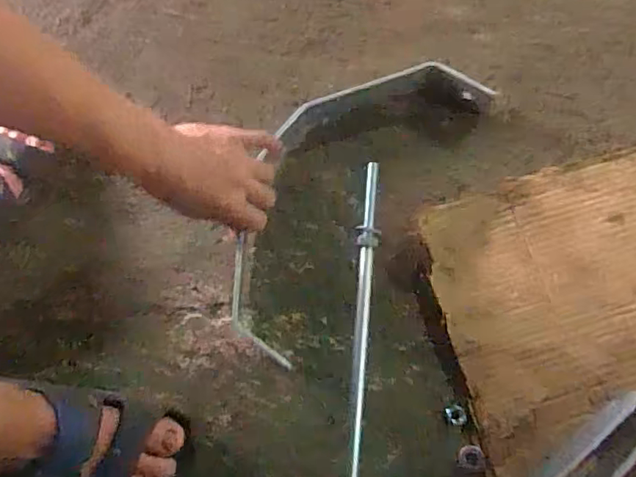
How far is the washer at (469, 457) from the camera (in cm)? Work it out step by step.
Endpoints: (457, 458), (485, 458)
True size ~ 2.9 cm
Apparent size = 485 - 457 = 28 px
Focal length ~ 540 px
Distance = focal length * true size / apparent size = 540 * 2.9 / 28 = 55.9 cm
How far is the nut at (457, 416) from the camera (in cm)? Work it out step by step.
Endpoints: (443, 416), (467, 416)
True size ~ 2.5 cm
Apparent size = 467 - 443 = 24 px
Distance = focal length * true size / apparent size = 540 * 2.5 / 24 = 56.2 cm
